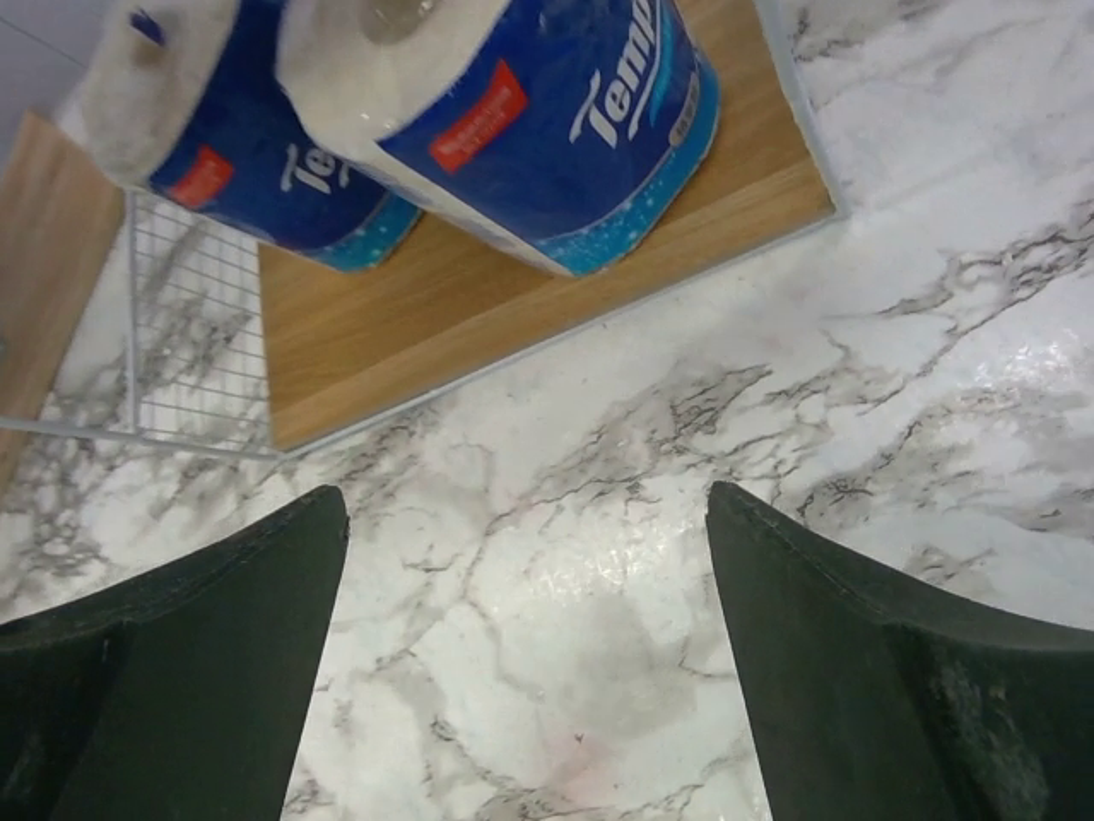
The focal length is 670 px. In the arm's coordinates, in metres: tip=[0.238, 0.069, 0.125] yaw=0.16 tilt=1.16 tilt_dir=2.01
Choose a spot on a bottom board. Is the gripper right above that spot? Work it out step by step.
Bottom board: pixel (359, 342)
Spot straight below the gripper: (702, 521)
Offset right in the image ≈ -0.164 m
Offset up in the image ≈ 0.092 m
Image right, in the arm's axes = (cos(yaw), sin(yaw)) = (cos(0.16), sin(0.16)) = (0.987, 0.159)
Image up, in the arm's axes = (-sin(yaw), cos(yaw)) = (-0.159, 0.987)
Move = offset right × image right + offset up × image up = -0.164 × (0.987, 0.159) + 0.092 × (-0.159, 0.987) = (-0.176, 0.065) m
Target = tip + move = (0.238, 0.069) + (-0.176, 0.065) = (0.062, 0.134) m
Distance to move = √((-0.176)² + 0.065²) = 0.188 m
Lined up (within 0.02 m)? 0.188 ≥ 0.02, so no
